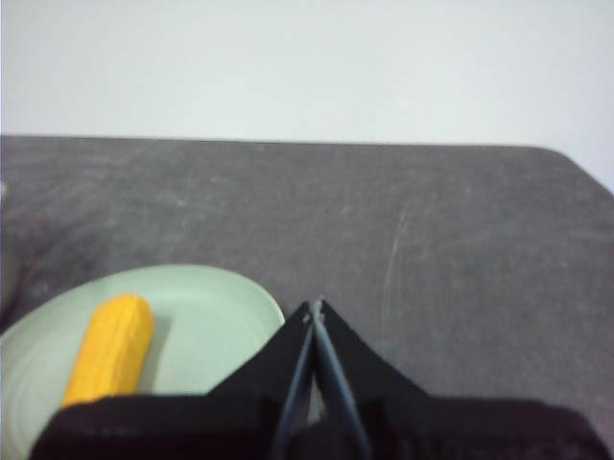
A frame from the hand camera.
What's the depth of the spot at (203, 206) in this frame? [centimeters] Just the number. 55.4
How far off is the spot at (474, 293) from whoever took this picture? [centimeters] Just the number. 38.9
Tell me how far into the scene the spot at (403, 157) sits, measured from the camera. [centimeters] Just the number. 71.7
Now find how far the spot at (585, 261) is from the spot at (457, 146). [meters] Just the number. 0.379
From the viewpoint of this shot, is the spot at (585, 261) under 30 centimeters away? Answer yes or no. no
